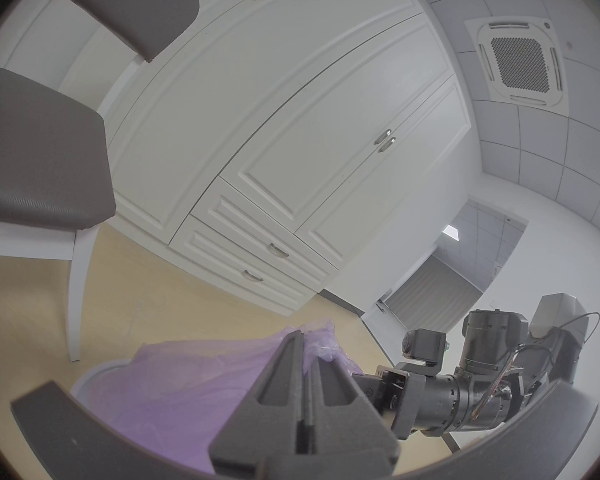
the point at (339, 93) depth:
57.9 centimeters.
the point at (366, 290) depth:
216.6 centimeters.
the point at (161, 139) depth:
48.2 centimeters.
the point at (266, 161) depth:
63.8 centimeters.
the point at (431, 301) depth:
510.9 centimeters.
the point at (266, 254) depth:
82.5 centimeters.
range to the point at (405, 312):
551.9 centimeters.
